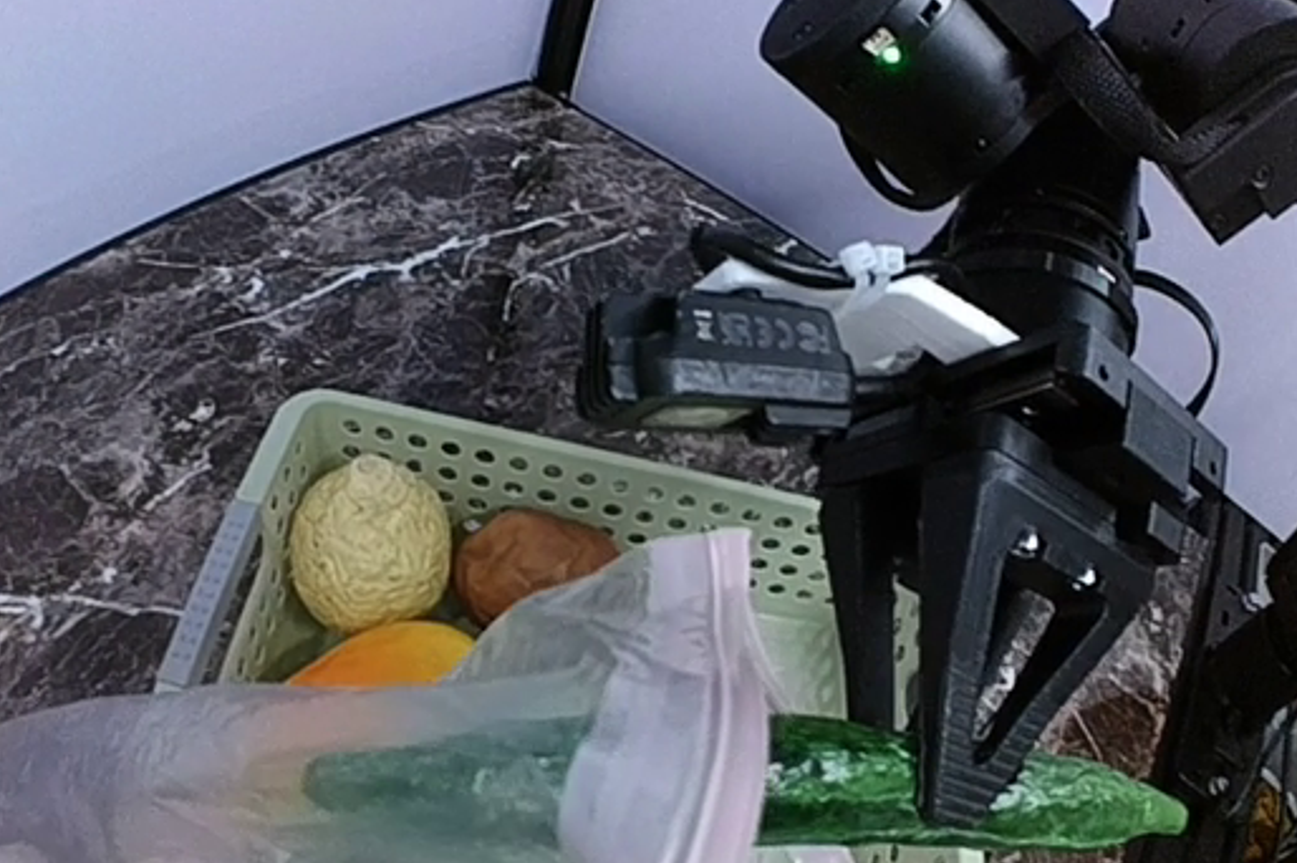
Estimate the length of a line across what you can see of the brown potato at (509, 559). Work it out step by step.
Actual size ≈ 6.0 cm
Edge pixels: (454, 587), (581, 525)
Size in pixels = sqrt((581 - 454)^2 + (587 - 525)^2) = 141 px
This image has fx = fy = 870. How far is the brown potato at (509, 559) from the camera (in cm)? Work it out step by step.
Depth = focal length * actual size / size in pixels = 870 * 6.0 / 141 = 37.0 cm
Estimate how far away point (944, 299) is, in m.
0.176
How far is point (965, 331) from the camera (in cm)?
17.8
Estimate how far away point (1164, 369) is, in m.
0.613
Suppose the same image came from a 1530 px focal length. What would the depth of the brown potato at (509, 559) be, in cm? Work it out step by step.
Depth = focal length * actual size / size in pixels = 1530 * 6.0 / 141 = 65.1 cm
